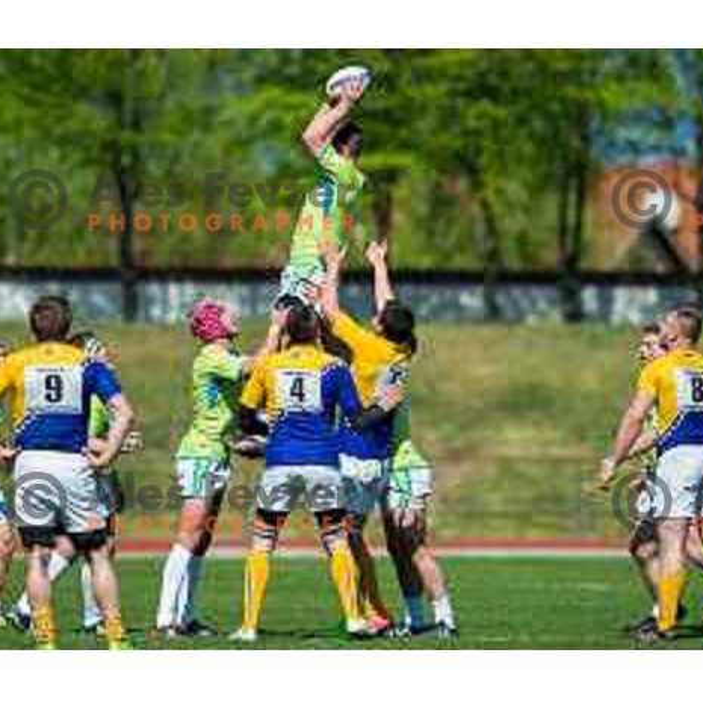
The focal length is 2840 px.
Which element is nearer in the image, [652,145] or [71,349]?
[71,349]

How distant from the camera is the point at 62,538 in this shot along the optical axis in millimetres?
16849

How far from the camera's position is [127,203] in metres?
43.7

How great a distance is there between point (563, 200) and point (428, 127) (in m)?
3.02

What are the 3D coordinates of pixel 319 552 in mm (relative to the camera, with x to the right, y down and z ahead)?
(-345, 2184, 30875)

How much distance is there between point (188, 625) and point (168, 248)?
27602 millimetres

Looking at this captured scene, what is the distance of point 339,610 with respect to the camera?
2144 cm

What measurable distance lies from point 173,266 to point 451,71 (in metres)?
5.47

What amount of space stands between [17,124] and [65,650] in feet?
85.3

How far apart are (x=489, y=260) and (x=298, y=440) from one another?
30.2 m

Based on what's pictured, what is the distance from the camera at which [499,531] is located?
116ft

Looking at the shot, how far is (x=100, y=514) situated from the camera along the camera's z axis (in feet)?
55.0

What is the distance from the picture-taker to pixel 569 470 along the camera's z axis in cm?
3627

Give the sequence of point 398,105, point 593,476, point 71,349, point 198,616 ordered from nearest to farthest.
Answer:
point 71,349 → point 198,616 → point 593,476 → point 398,105

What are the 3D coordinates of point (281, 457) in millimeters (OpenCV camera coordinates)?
(-444, 675, 18139)

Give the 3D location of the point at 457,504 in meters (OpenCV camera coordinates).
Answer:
(1.35, 1.95, 36.23)

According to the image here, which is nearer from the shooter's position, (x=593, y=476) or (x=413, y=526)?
(x=413, y=526)

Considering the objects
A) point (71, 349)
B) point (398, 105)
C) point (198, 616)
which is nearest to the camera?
point (71, 349)

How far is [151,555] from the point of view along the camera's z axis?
30098 millimetres

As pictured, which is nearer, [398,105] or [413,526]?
[413,526]

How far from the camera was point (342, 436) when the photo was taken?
1855cm

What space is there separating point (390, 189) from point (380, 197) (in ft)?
1.00

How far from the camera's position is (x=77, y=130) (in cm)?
4310
